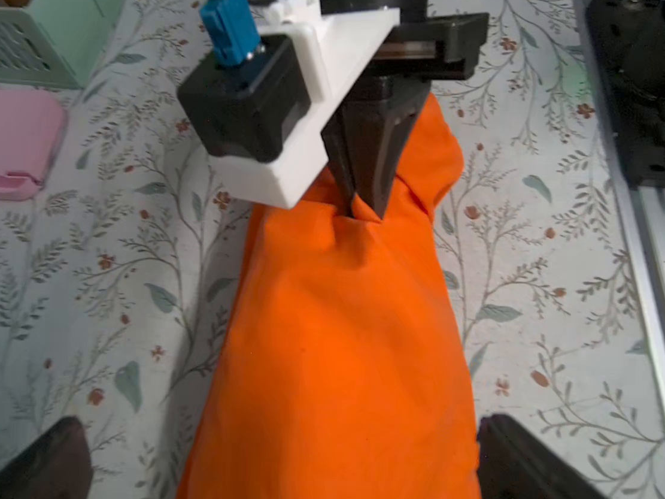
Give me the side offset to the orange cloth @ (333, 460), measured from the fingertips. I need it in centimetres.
2.3cm to the right to line up with the orange cloth @ (333, 460).
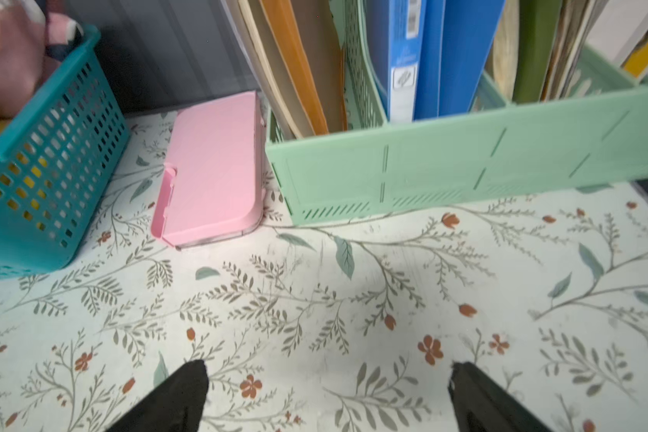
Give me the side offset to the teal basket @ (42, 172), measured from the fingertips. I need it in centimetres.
23.9cm to the left to line up with the teal basket @ (42, 172).
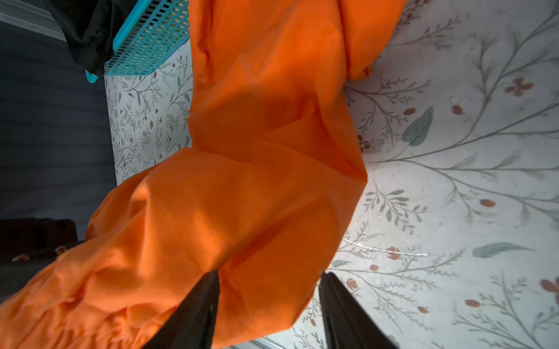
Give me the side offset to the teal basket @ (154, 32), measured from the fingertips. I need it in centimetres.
18.3cm to the left to line up with the teal basket @ (154, 32).
